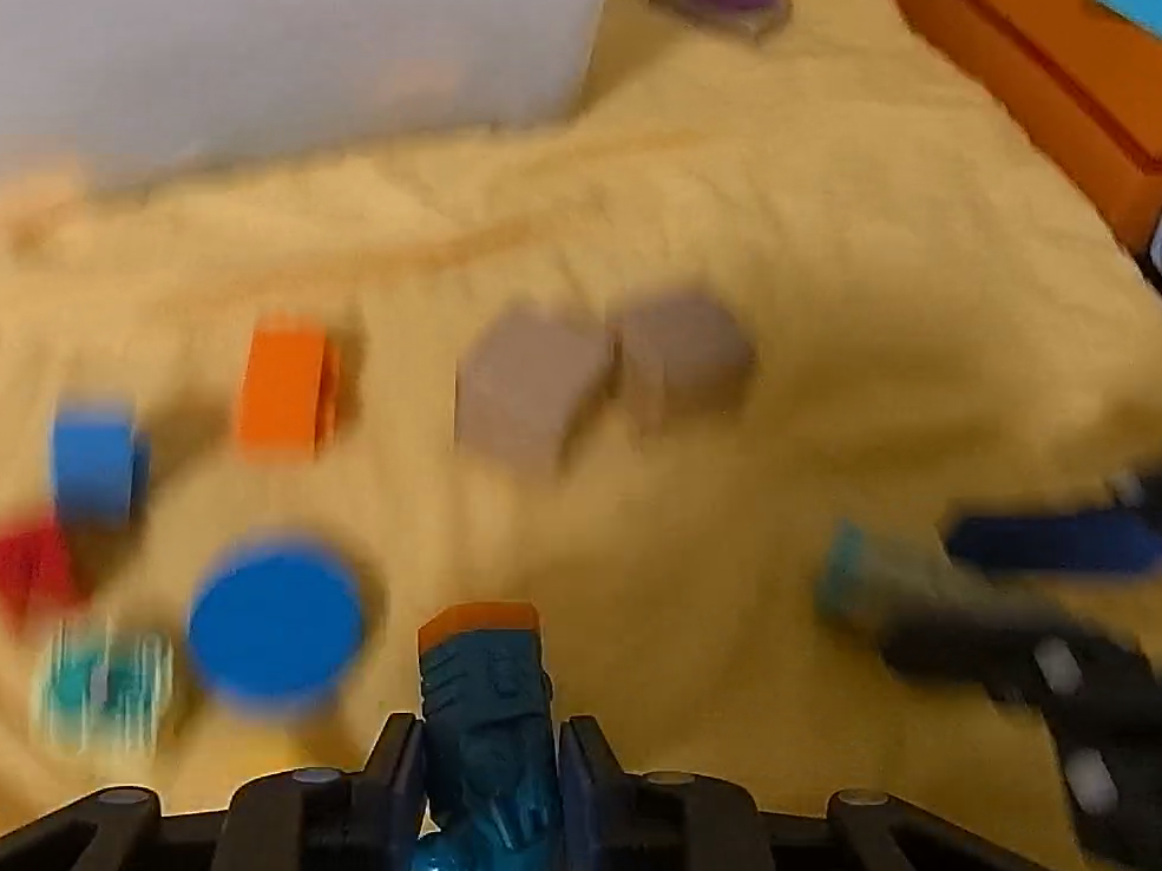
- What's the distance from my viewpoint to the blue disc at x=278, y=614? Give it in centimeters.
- 18.2 centimeters
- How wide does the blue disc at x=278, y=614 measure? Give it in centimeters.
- 3.7 centimeters
